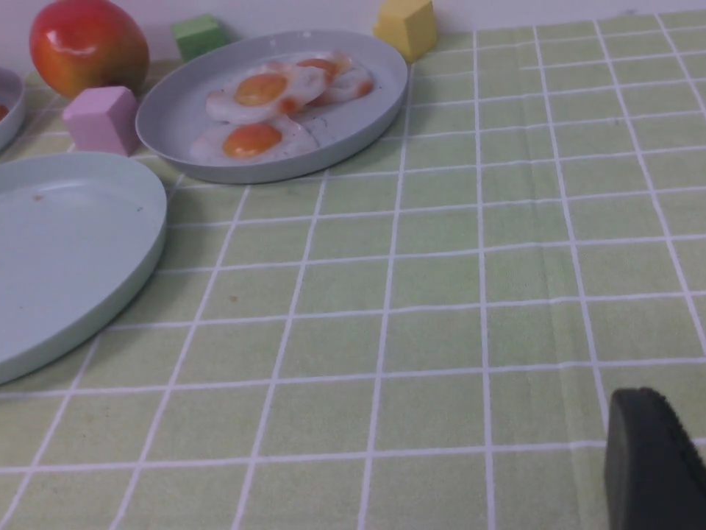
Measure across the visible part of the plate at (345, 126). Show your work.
Physical size ≈ 18.2 cm
Edges: (138, 133), (406, 83)
Size in the image = √((406 - 138)² + (133 - 83)²) = 273 px
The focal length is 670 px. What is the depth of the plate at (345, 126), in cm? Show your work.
Depth = focal length × physical size / size in the image = 670 × 18.2 / 273 = 44.7 cm
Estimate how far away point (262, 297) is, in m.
0.34
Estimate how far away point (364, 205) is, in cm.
38.9
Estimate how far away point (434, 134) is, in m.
0.44
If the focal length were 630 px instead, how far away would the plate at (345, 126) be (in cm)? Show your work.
Depth = focal length × physical size / size in the image = 630 × 18.2 / 273 = 42.0 cm
